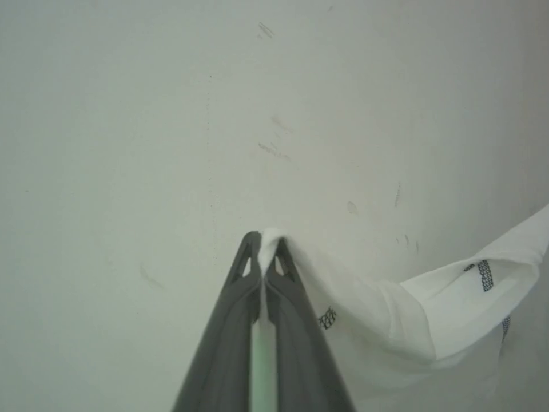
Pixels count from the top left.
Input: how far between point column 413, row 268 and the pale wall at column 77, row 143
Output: 339 mm
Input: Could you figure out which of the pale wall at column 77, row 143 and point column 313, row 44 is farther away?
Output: point column 313, row 44
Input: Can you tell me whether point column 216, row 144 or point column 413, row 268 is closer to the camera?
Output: point column 216, row 144
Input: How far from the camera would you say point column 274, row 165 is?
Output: 235 mm
